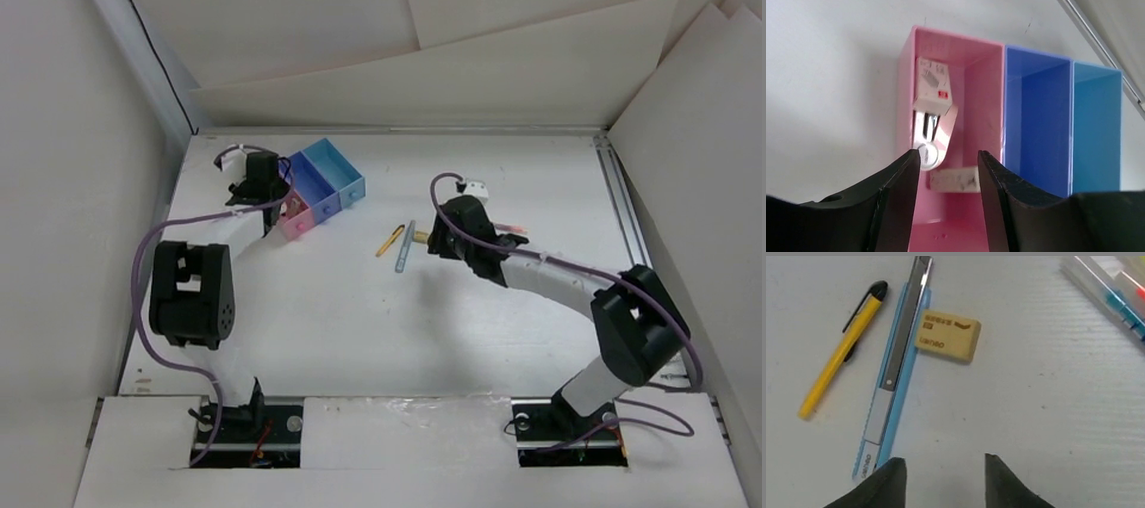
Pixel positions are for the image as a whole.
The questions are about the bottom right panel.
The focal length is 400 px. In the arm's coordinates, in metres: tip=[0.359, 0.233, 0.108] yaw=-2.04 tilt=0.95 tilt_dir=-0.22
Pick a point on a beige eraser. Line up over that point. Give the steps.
Beige eraser: at (947, 335)
Going straight down, the gripper lands at: (996, 451)
Error right in the image ≈ -0.022 m
Error up in the image ≈ 0.064 m
Image right, in the arm's axes = (cos(yaw), sin(yaw)) = (cos(-2.04), sin(-2.04)) = (-0.452, -0.892)
Image up, in the arm's axes = (-sin(yaw), cos(yaw)) = (0.892, -0.452)
Move = error right · image right + error up · image up = -0.022 · (-0.452, -0.892) + 0.064 · (0.892, -0.452) = (0.067, -0.009) m
Target = tip + move = (0.359, 0.233) + (0.067, -0.009) = (0.426, 0.224) m
Length of the move = √(0.067² + (-0.009)²) = 0.068 m
Lined up already (within 0.02 m)? 0.068 ≥ 0.02, so no
